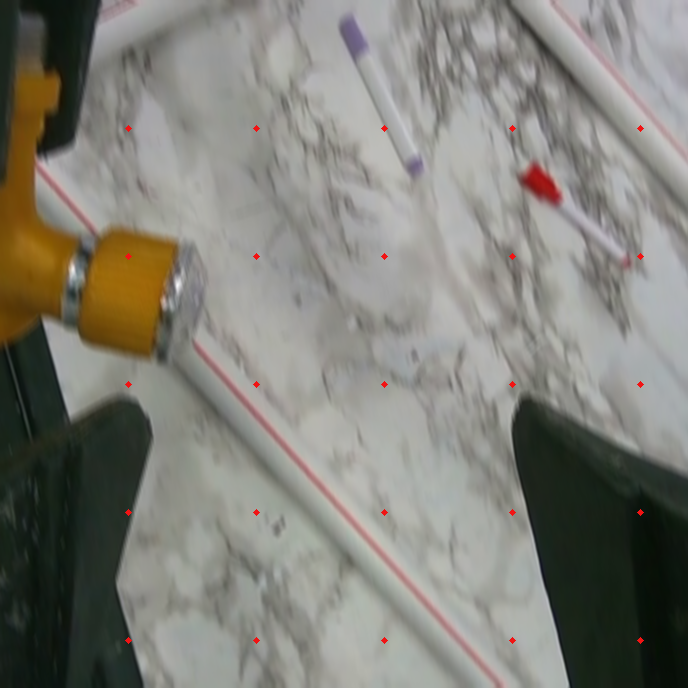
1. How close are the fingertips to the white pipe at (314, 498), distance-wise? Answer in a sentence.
The straight-line distance between the gripper tips and the white pipe at (314, 498) is 8.6 inches.
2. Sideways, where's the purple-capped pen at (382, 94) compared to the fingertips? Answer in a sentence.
Laterally, the purple-capped pen at (382, 94) lies away from the gripper tips by 1.2 inches right.
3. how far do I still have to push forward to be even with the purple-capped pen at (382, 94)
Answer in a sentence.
Along the gripper's pointing direction, the purple-capped pen at (382, 94) lies ahead of the fingertips by 13.0 inches.
